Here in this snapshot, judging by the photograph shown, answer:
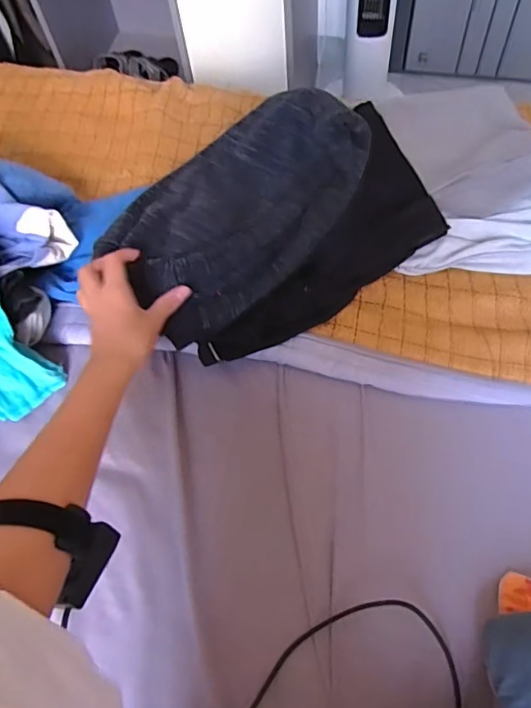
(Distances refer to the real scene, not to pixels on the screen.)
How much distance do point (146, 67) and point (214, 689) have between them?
5.936ft

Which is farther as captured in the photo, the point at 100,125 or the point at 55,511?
the point at 100,125

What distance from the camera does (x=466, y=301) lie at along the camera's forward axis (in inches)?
26.50

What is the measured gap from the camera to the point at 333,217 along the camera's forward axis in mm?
697

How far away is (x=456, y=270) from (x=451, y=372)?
6.48 inches

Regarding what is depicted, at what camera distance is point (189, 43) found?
1365 millimetres

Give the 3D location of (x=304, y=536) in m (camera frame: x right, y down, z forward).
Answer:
(0.044, 0.203, 0.554)

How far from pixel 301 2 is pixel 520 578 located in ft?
5.785

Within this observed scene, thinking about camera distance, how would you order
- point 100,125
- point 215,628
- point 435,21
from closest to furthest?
point 215,628 < point 100,125 < point 435,21

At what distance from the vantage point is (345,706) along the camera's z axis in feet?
1.579

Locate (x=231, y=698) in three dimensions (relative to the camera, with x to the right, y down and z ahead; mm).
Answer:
(-31, 337, 487)

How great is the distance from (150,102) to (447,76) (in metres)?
1.300

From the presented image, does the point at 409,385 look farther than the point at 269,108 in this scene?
No

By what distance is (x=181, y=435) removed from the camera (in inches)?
24.69

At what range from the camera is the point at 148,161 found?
0.863 metres

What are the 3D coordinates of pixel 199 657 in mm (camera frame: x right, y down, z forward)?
(-64, 305, 506)

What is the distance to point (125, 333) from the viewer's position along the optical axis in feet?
1.717

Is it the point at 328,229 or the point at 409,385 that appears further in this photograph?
the point at 328,229

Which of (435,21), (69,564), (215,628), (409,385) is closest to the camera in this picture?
(69,564)

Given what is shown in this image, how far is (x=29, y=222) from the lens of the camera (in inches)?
27.52

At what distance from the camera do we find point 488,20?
1.648 m

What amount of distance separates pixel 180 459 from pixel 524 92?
1.825 meters

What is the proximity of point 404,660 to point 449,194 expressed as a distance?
1.995 ft
